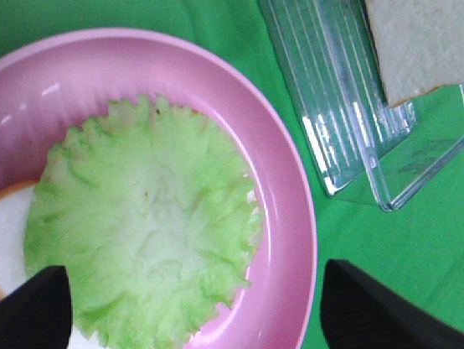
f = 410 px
1. Follow the gripper's pointing line: does it get within 2 centimetres of the lettuce at 141,260? (yes/no)
no
2. I need the approach-axis distance from the fingertips to the lettuce at 141,260. Reply in plain English.
Estimated 5.8 centimetres.
